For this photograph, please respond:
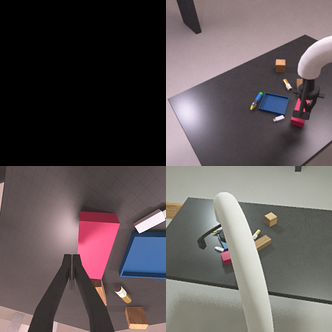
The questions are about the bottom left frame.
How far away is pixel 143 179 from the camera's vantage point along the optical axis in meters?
0.131

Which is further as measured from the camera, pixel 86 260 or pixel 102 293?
pixel 102 293

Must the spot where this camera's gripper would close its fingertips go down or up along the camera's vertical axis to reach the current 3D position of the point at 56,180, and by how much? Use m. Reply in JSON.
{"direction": "up", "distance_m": 0.101}

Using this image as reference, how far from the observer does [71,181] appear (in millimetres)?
134

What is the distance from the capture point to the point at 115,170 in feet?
0.413

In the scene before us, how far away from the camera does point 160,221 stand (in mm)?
156

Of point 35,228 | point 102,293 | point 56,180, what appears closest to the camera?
point 56,180

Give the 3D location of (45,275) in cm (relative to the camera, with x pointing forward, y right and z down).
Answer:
(27.4, -9.8, 6.9)

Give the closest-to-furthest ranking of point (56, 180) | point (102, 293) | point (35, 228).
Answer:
point (56, 180) < point (35, 228) < point (102, 293)

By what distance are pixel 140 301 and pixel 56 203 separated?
359 mm

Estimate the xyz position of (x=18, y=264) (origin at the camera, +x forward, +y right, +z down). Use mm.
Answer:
(251, -160, 40)

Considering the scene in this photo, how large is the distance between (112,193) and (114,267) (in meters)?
0.152

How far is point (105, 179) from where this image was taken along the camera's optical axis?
5.17 inches

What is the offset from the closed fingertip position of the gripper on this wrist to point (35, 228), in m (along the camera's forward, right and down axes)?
(0.035, -0.068, -0.051)

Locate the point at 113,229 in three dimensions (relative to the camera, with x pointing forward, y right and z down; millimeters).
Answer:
(143, 39, -26)

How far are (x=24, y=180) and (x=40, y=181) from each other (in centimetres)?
2.3

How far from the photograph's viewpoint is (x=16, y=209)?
159 mm

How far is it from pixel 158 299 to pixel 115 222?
1.009ft

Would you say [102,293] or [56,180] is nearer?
[56,180]

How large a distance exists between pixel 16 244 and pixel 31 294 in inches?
9.10

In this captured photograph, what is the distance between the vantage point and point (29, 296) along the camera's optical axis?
0.370 metres

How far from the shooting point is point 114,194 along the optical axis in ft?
0.469

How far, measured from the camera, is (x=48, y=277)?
279 millimetres

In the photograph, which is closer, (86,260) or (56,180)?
(56,180)

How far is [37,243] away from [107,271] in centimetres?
16.5

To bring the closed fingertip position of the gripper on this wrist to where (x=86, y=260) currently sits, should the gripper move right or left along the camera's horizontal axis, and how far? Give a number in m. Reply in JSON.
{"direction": "right", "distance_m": 0.021}

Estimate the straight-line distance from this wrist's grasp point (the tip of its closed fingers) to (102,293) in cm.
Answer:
15.8
